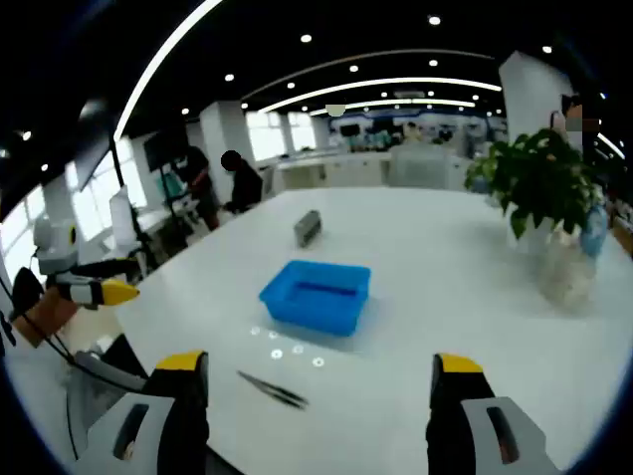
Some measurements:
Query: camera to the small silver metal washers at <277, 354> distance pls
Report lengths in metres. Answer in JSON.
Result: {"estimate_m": 0.276}
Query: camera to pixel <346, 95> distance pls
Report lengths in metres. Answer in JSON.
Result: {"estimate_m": 4.404}
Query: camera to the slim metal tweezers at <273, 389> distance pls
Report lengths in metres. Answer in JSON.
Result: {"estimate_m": 0.221}
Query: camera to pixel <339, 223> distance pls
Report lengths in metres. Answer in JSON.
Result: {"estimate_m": 0.665}
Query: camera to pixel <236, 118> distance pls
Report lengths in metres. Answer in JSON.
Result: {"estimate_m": 3.029}
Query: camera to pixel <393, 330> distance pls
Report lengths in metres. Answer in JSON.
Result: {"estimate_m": 0.287}
